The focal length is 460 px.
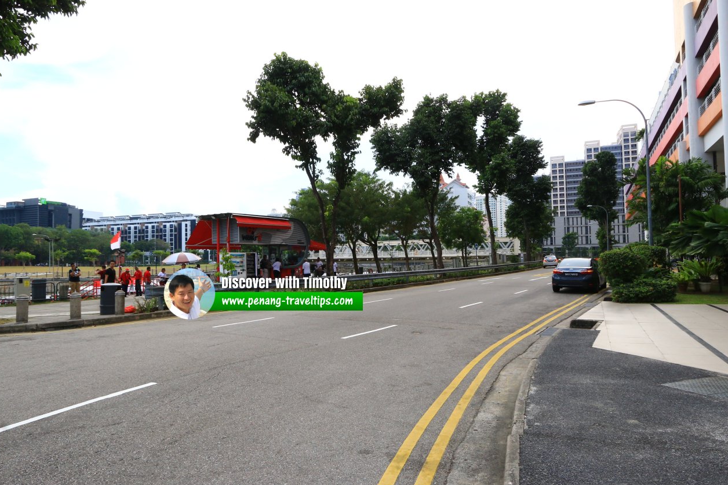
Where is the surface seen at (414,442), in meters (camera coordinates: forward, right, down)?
(4.42, 0.49, 1.93)

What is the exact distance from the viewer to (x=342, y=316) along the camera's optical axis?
538 inches

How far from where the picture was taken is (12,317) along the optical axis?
14.2 metres

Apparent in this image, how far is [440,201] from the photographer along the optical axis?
164ft

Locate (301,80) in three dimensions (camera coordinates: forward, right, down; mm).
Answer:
(24316, -3331, -8589)

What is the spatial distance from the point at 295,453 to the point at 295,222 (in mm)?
21420

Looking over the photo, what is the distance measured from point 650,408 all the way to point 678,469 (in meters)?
1.62

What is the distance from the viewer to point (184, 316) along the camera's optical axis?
48.3 ft

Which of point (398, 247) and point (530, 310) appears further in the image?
point (398, 247)

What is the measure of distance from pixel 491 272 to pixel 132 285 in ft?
93.8

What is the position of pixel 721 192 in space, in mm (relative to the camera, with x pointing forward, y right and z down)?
(21739, 16966, -2401)

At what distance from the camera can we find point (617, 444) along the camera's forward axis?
13.6ft

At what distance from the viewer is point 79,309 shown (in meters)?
13.2

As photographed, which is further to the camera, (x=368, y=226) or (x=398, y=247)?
(x=398, y=247)

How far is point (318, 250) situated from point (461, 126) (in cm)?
1494

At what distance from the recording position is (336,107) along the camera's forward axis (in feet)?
83.3

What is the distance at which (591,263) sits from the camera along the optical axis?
2134 centimetres

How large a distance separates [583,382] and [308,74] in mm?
22032

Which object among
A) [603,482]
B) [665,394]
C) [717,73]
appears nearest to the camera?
[603,482]

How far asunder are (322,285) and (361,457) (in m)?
19.1

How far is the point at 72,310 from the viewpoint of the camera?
13.2 m

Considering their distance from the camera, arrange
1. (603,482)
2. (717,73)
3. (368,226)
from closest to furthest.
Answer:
(603,482), (717,73), (368,226)

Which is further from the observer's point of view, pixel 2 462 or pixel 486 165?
pixel 486 165
